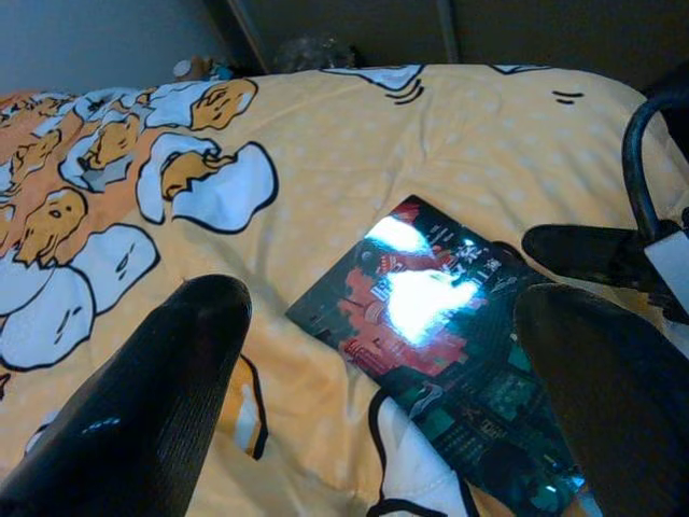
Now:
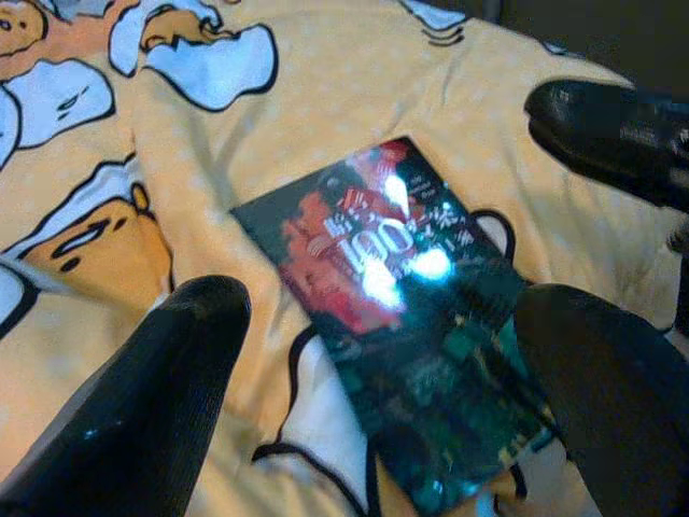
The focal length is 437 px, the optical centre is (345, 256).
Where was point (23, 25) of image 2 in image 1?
[69, 208]
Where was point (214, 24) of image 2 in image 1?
[214, 152]
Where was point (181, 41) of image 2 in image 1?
[193, 181]
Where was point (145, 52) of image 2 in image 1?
[169, 201]
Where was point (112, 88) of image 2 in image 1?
[152, 239]
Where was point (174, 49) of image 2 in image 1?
[191, 190]
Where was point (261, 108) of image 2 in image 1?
[274, 216]
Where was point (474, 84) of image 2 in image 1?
[445, 128]
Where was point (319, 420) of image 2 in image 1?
[410, 472]
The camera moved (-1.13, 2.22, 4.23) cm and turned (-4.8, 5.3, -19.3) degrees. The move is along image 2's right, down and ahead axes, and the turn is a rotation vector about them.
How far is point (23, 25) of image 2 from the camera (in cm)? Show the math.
In image 1: (69, 208)
Lens distortion: small
Corrected for the turn = (69, 208) rotated by (4.8, -5.3, 19.3) degrees = (44, 63)
Disparity in y = 63 - 25 = 38 px
Pixels from centre = 63 - 256 = -193 px
Depth = (focal length * move down - pixels from centre * move ahead) / disparity = (437 * 2.22 - (-193) * 4.23) / 38 = (970.14 - (-816.39)) / 38 = 1786.53 / 38 = 47.0 cm
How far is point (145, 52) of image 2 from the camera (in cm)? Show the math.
In image 1: (169, 201)
Lens distortion: small
Corrected for the turn = (169, 201) rotated by (4.8, -5.3, 19.3) degrees = (153, 95)
Disparity in y = 95 - 52 = 43 px
Pixels from centre = 95 - 256 = -161 px
Depth = (focal length * move down - pixels from centre * move ahead) / disparity = (437 * 2.22 - (-161) * 4.23) / 43 = (970.14 - (-681.03)) / 43 = 1651.17 / 43 = 38.4 cm
